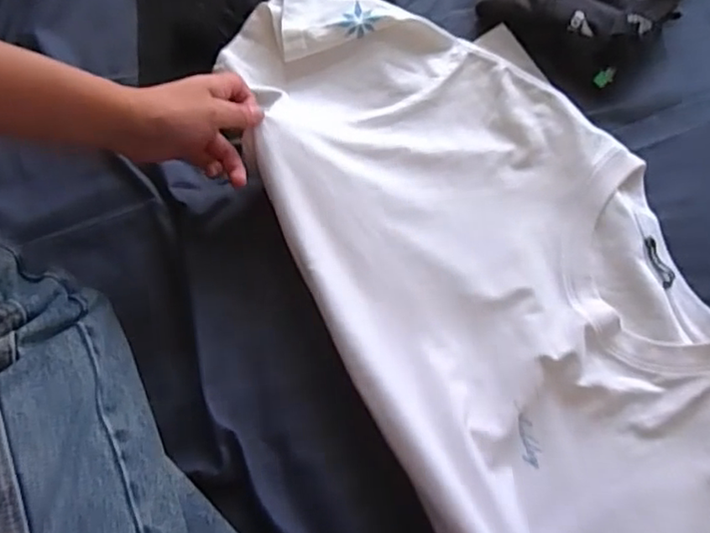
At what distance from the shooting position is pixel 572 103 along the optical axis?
604 mm

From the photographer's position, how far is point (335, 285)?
1.694 ft

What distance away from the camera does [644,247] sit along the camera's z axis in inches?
22.27

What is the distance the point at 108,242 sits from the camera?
1.812ft

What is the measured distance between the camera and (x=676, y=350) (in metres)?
0.545

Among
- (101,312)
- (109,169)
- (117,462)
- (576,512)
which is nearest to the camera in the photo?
(117,462)

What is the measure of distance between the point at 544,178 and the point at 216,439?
1.233 ft

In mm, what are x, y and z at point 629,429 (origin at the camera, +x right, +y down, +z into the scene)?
(227, 137, 534)

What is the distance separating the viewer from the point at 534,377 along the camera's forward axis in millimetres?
529

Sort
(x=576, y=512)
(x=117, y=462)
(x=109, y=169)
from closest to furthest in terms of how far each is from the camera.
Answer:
(x=117, y=462)
(x=576, y=512)
(x=109, y=169)

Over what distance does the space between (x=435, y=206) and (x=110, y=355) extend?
312 millimetres

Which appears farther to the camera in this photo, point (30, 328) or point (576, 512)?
point (576, 512)

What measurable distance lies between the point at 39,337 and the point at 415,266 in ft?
1.028

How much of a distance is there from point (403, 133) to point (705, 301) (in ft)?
1.003

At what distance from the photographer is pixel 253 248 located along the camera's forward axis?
56.9cm

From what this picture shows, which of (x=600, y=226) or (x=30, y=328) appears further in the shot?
(x=600, y=226)

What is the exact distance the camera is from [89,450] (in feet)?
1.115

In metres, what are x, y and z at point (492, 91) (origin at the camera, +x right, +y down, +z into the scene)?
(0.129, -0.168, 0.607)

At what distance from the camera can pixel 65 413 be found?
34.7 centimetres

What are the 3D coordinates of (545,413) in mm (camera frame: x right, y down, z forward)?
(161, 126, 538)

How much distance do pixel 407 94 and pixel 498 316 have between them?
0.759 ft

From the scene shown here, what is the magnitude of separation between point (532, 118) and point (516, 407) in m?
0.269

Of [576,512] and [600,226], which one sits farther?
[600,226]
